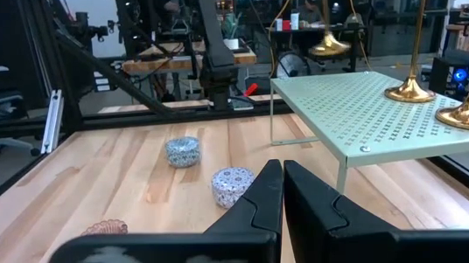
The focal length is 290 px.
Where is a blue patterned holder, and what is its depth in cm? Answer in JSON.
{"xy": [183, 147], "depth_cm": 51.2}
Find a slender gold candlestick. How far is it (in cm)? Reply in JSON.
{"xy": [408, 93], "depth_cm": 40.0}
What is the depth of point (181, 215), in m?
0.398
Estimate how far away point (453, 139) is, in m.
0.282
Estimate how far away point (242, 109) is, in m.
0.745
